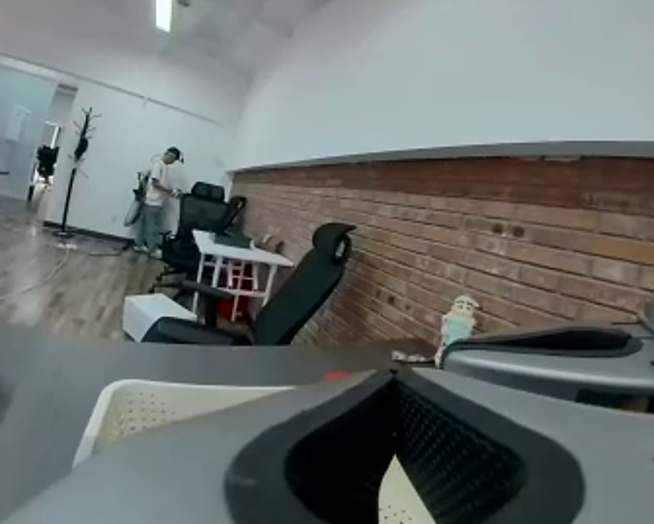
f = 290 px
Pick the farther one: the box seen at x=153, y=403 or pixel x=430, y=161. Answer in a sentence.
Measured from the camera, the farther of the box seen at x=153, y=403 and pixel x=430, y=161 is pixel x=430, y=161.

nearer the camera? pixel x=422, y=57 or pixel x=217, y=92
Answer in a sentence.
Of the two, pixel x=422, y=57 and pixel x=217, y=92, the one nearest the camera is pixel x=422, y=57.

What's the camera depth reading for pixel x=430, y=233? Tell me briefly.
The estimated depth of pixel x=430, y=233 from the camera is 104.9cm.

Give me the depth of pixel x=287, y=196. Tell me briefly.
Pixel x=287, y=196 appears at a camera distance of 235.5cm.

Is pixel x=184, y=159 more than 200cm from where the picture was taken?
yes

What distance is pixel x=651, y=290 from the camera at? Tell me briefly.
Measured from the camera, pixel x=651, y=290 is 43.1cm away.

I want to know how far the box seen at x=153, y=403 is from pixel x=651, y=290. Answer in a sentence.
Between the box seen at x=153, y=403 and pixel x=651, y=290, the distance is 92.2cm.

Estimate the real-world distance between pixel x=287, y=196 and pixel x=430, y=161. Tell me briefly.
Pixel x=287, y=196 and pixel x=430, y=161 are 147.0cm apart.

